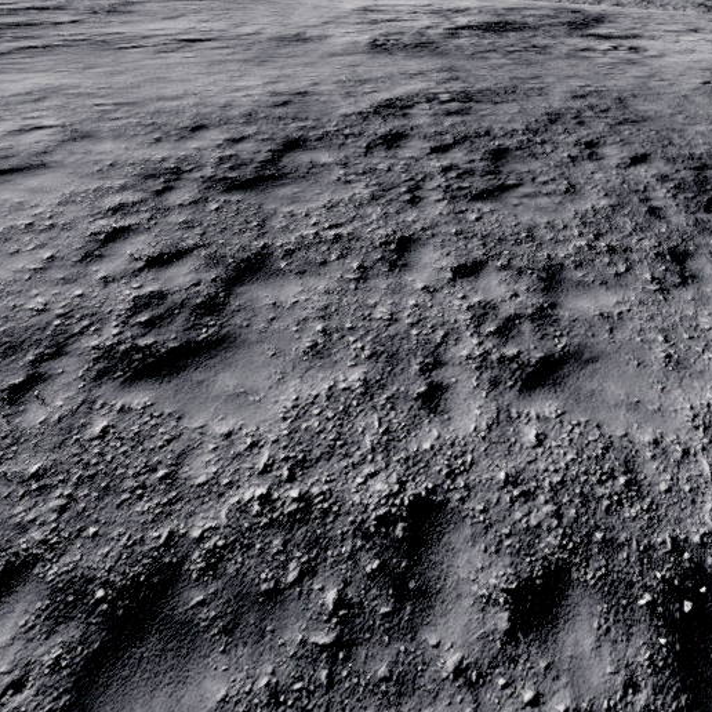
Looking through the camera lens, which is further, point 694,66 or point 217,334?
point 694,66

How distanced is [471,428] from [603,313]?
104 inches

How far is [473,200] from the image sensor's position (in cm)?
740

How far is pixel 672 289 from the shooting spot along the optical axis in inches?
227

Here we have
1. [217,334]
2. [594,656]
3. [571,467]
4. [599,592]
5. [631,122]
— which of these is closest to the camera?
[594,656]

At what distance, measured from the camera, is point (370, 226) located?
22.2 ft

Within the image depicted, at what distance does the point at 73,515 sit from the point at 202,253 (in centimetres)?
371

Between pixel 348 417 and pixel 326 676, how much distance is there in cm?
208

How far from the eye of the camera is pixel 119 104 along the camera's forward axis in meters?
10.4

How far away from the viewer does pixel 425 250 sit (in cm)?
635

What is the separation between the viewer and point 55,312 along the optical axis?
17.9 feet

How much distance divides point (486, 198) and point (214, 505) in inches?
253

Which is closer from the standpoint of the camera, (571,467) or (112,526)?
(112,526)

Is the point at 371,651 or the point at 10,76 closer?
the point at 371,651

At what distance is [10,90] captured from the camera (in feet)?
35.8

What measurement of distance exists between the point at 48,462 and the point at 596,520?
479 centimetres

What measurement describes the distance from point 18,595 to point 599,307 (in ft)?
21.1

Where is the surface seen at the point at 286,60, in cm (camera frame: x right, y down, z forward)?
(-209, -908, 1387)

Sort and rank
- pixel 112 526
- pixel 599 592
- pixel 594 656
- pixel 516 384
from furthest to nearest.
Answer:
pixel 516 384, pixel 112 526, pixel 599 592, pixel 594 656

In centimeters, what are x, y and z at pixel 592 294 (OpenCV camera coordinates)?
(317, -81, 567)

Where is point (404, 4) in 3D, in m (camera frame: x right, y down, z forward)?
(2.85, -19.82, 25.02)

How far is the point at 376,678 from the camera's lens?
300cm

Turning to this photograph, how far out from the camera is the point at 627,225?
6897 millimetres
